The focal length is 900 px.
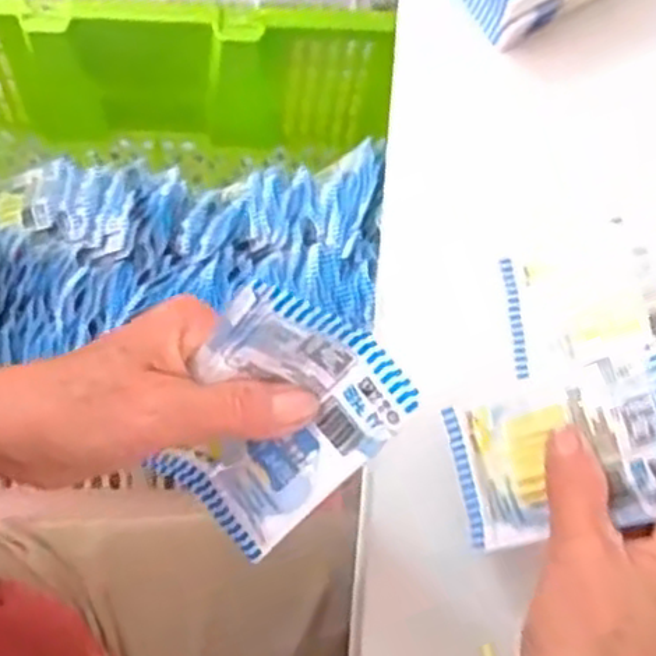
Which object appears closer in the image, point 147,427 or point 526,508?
point 147,427

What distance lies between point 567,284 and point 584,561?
174mm

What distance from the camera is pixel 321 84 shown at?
781 mm

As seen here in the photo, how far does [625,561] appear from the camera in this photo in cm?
31.6

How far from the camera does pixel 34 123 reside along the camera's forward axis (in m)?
0.82

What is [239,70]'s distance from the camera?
0.76 meters

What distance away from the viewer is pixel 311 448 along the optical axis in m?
0.34

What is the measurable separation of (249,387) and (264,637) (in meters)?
0.26

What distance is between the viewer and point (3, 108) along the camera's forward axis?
80.9 cm

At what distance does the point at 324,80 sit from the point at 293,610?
1.480 feet

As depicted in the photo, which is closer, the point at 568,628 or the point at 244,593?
the point at 568,628

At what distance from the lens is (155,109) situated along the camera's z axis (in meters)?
0.81

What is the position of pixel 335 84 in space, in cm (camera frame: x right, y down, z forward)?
(0.6, -21.1, 78.1)

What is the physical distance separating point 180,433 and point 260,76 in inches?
20.35

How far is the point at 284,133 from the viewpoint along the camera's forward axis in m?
0.85

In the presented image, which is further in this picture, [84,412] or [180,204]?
[180,204]

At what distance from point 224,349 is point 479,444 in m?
0.14

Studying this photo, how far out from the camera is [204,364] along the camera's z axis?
0.33m

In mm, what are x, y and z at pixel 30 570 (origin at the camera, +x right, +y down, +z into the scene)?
(-169, 137, 496)

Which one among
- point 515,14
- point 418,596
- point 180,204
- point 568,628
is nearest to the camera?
point 568,628

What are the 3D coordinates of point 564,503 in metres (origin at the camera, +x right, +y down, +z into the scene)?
(0.087, 0.065, 0.341)

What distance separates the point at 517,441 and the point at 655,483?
0.199 feet

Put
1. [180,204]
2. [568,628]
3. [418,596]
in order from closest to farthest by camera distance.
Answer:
1. [568,628]
2. [418,596]
3. [180,204]
